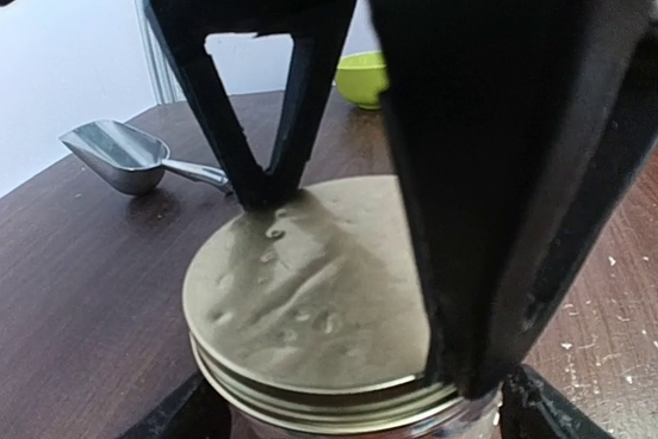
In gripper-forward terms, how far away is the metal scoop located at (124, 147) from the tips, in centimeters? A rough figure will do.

23 cm.

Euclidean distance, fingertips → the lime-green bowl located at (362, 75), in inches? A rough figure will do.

14 in.

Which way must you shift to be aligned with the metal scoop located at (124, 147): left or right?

Left.

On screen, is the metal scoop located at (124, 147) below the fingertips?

No.

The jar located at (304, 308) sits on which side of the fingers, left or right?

Left.

